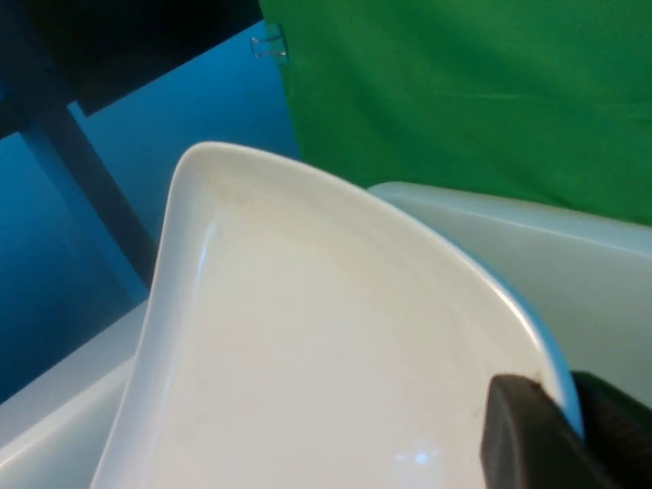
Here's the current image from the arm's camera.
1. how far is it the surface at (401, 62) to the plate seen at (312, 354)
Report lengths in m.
0.291
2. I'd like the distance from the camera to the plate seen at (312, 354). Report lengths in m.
0.180
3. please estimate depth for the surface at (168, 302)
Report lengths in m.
0.218
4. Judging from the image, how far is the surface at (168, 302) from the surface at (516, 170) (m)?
0.265
